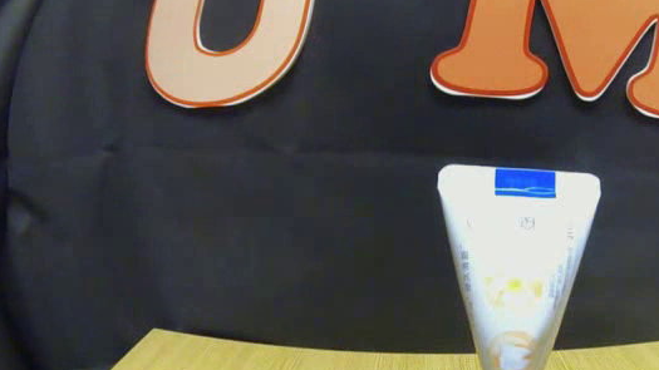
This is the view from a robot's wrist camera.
**Question:** Not the pixel distance, the real one: how far is the surface at (593, 356) from the toothpaste at (517, 277)?
1: 97.4 centimeters 2: 53.7 centimeters
**Answer:** 2

**Question:** Does the camera see the toothpaste at (517, 277) from a shorter distance than the surface at (321, 138)?
1: Yes 2: No
**Answer:** 1

**Question:** Could you estimate how far the surface at (269, 124) is from the camera?
1: 156.1 centimeters 2: 26.4 centimeters 3: 86.4 centimeters 4: 47.8 centimeters
**Answer:** 4

**Question:** Ranking the surface at (609, 256) and the surface at (565, 237) by distance from the camera, which comes out farther?
1: the surface at (609, 256) 2: the surface at (565, 237)
**Answer:** 1

**Question:** Please verify whether the lens is less than 98 centimeters from the surface at (328, 39).
1: No 2: Yes
**Answer:** 2

